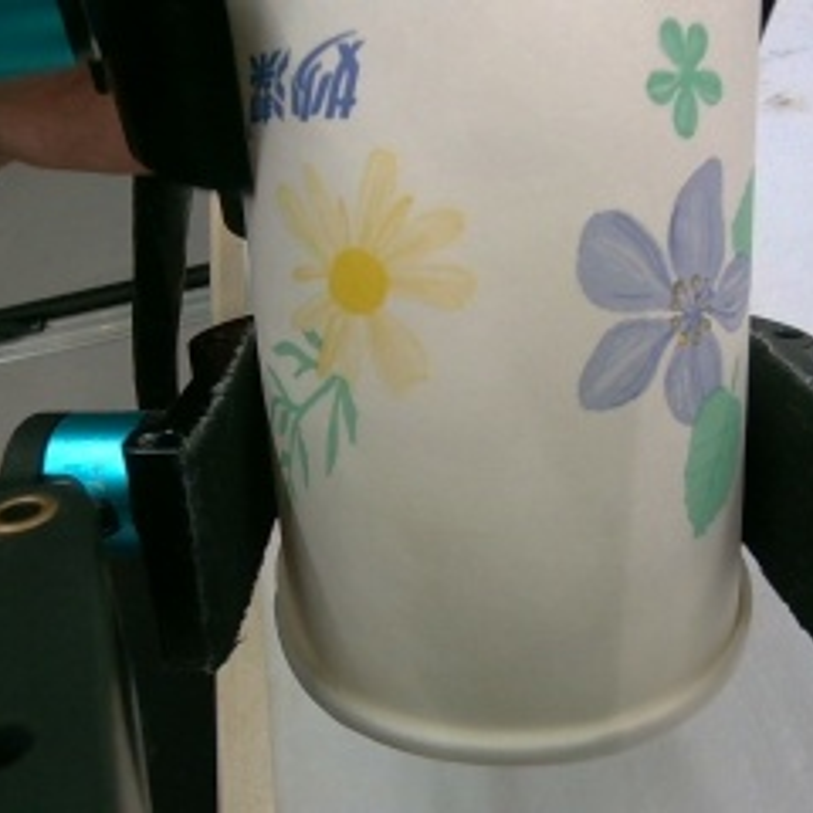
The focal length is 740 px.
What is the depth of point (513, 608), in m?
0.080
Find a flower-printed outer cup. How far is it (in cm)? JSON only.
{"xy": [499, 204], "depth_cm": 7.1}
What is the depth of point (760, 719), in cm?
14.8
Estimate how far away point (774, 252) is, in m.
0.249
